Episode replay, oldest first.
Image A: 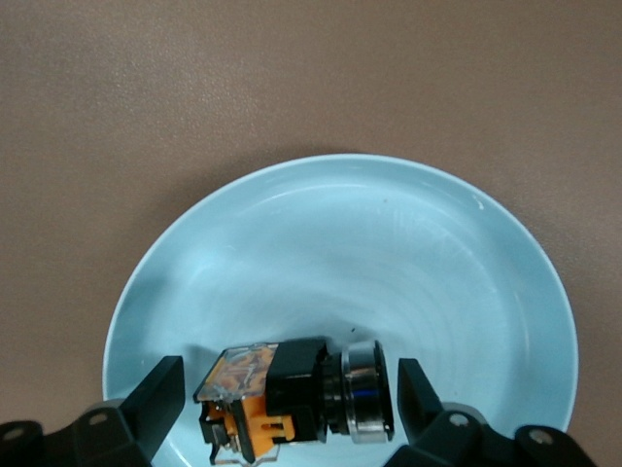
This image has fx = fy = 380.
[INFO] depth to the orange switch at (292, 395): 0.129 m
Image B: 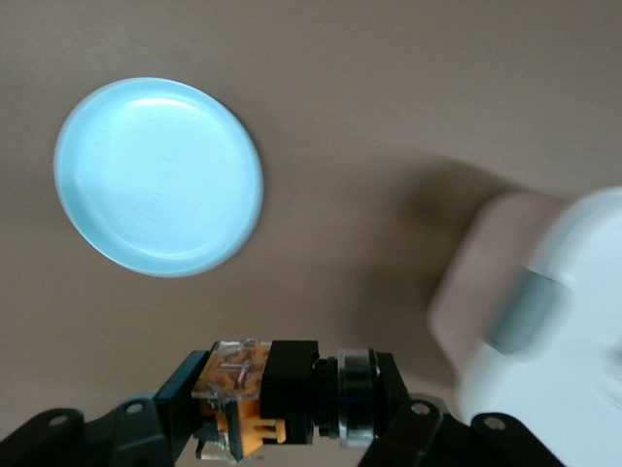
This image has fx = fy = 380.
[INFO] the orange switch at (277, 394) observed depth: 0.127 m
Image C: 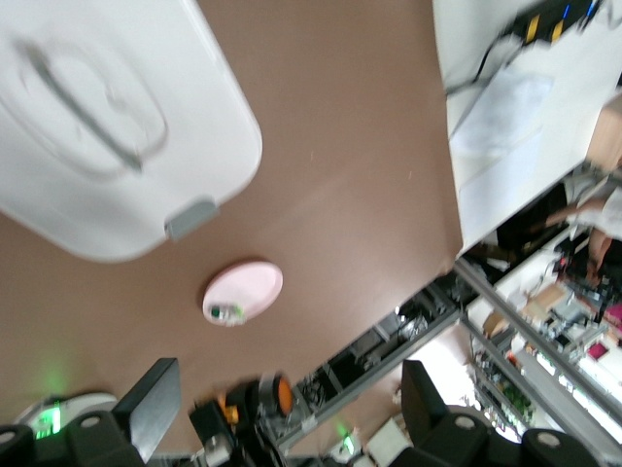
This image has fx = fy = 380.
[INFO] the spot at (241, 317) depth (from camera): 0.843 m
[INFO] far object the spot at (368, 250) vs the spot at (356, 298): the spot at (356, 298)
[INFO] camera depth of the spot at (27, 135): 0.303 m
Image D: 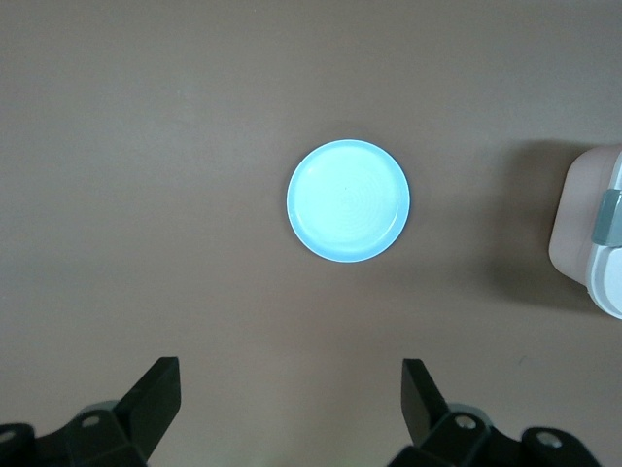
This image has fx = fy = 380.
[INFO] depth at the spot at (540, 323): 0.612 m
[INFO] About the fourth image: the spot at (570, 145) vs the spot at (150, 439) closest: the spot at (150, 439)
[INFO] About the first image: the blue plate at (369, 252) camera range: 0.154 m
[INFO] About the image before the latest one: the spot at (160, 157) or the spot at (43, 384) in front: the spot at (160, 157)
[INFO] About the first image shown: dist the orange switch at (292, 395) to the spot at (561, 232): 0.133 m
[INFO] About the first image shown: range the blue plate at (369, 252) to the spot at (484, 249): 0.046 m
